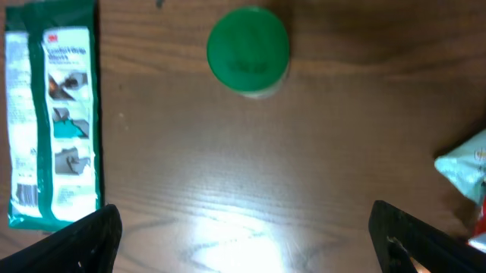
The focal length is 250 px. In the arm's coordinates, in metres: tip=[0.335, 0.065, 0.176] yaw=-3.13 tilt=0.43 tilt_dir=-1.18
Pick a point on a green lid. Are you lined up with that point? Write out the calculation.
Green lid: at (248, 51)
Where the gripper would land: (269, 160)
Error right in the picture ≈ -0.011 m
Error up in the picture ≈ 0.096 m
Picture right, in the arm's axes = (cos(yaw), sin(yaw)) = (cos(-3.13), sin(-3.13)) = (-1.000, -0.012)
Picture up, in the arm's axes = (-sin(yaw), cos(yaw)) = (0.012, -1.000)
Move = error right · picture right + error up · picture up = -0.011 · (-1.000, -0.012) + 0.096 · (0.012, -1.000) = (0.012, -0.096) m
Target = tip + move = (0.335, 0.065) + (0.012, -0.096) = (0.347, -0.031) m
Length of the move = √(0.012² + (-0.096)²) = 0.097 m
Lined up (within 0.02 m)? 0.097 ≥ 0.02, so no
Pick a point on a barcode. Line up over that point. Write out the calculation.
Barcode: at (27, 196)
Where the gripper would land: (269, 160)
Error right in the picture ≈ -0.315 m
Error up in the picture ≈ -0.055 m
Picture right, in the arm's axes = (cos(yaw), sin(yaw)) = (cos(-3.13), sin(-3.13)) = (-1.000, -0.012)
Picture up, in the arm's axes = (-sin(yaw), cos(yaw)) = (0.012, -1.000)
Move = error right · picture right + error up · picture up = -0.315 · (-1.000, -0.012) + (-0.055) · (0.012, -1.000) = (0.314, 0.059) m
Target = tip + move = (0.335, 0.065) + (0.314, 0.059) = (0.649, 0.124) m
Length of the move = √(0.314² + 0.059²) = 0.319 m
Lined up to begin with (within 0.02 m)? 0.319 ≥ 0.02, so no
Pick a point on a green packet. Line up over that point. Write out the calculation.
Green packet: at (51, 83)
Where the gripper would land: (269, 160)
Error right in the picture ≈ -0.268 m
Error up in the picture ≈ 0.091 m
Picture right, in the arm's axes = (cos(yaw), sin(yaw)) = (cos(-3.13), sin(-3.13)) = (-1.000, -0.012)
Picture up, in the arm's axes = (-sin(yaw), cos(yaw)) = (0.012, -1.000)
Move = error right · picture right + error up · picture up = -0.268 · (-1.000, -0.012) + 0.091 · (0.012, -1.000) = (0.269, -0.088) m
Target = tip + move = (0.335, 0.065) + (0.269, -0.088) = (0.604, -0.023) m
Length of the move = √(0.269² + (-0.088)²) = 0.283 m
Lined up to begin with (within 0.02 m)? 0.283 ≥ 0.02, so no
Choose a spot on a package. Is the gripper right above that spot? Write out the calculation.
Package: at (461, 165)
Where the gripper would land: (269, 160)
Error right in the picture ≈ 0.181 m
Error up in the picture ≈ 0.003 m
Picture right, in the arm's axes = (cos(yaw), sin(yaw)) = (cos(-3.13), sin(-3.13)) = (-1.000, -0.012)
Picture up, in the arm's axes = (-sin(yaw), cos(yaw)) = (0.012, -1.000)
Move = error right · picture right + error up · picture up = 0.181 · (-1.000, -0.012) + 0.003 · (0.012, -1.000) = (-0.181, -0.005) m
Target = tip + move = (0.335, 0.065) + (-0.181, -0.005) = (0.154, 0.060) m
Length of the move = √((-0.181)² + (-0.005)²) = 0.181 m
Lined up (within 0.02 m)? 0.181 ≥ 0.02, so no
